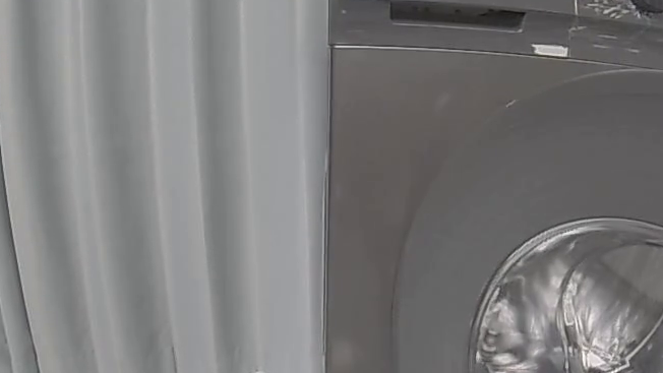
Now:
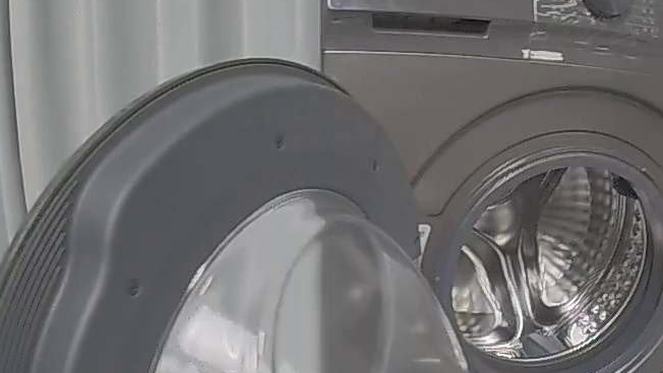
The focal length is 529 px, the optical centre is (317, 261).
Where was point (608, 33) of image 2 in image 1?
[655, 29]
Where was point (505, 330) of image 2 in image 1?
[520, 351]
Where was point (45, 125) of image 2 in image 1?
[27, 127]
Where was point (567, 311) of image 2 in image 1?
[588, 332]
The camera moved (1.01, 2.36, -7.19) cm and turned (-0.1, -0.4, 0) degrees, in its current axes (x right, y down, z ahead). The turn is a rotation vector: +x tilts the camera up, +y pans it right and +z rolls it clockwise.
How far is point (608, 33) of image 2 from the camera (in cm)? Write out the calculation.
In image 1: (655, 29)
Lens distortion: too large to triangulate
Estimated depth ≈ 49.0 cm
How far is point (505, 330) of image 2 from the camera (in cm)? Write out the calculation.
In image 1: (520, 351)
Lens distortion: too large to triangulate
Estimated depth ≈ 93.1 cm
